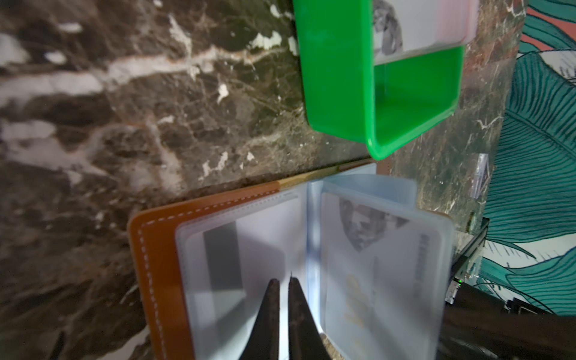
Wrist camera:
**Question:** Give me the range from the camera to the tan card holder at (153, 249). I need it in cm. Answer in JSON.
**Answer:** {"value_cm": 6.9}

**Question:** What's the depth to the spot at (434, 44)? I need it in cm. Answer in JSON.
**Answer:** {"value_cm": 8.4}

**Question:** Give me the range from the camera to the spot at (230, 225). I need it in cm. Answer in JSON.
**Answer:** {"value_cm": 8.2}

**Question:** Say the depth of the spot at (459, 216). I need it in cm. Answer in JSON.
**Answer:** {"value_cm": 32.8}

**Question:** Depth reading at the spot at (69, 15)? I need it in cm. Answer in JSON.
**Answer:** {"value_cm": 5.3}

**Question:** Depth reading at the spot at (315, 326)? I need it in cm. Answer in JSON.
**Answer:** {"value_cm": 6.6}

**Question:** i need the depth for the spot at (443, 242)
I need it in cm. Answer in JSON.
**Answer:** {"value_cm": 6.8}

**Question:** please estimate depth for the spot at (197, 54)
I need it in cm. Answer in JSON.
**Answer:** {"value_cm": 7.1}

